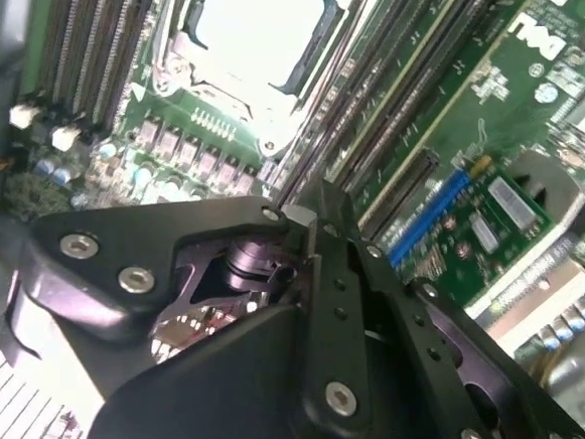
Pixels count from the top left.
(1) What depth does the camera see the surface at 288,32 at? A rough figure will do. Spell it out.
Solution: one hundred sixty-four millimetres
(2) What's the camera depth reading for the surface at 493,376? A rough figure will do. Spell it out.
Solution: one hundred millimetres
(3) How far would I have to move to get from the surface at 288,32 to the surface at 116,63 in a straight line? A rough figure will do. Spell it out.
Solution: eighty-one millimetres
